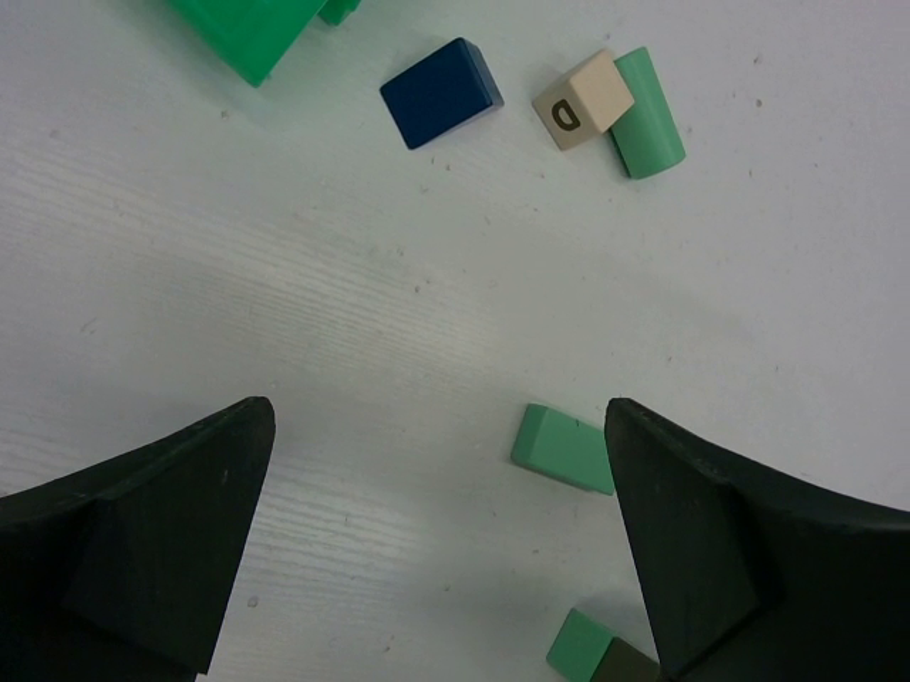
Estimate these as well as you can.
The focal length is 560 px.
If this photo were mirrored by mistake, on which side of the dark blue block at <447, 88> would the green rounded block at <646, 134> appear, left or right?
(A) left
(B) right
(A)
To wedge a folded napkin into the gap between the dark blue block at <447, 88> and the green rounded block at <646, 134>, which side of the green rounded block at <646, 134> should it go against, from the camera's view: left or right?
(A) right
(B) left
(B)
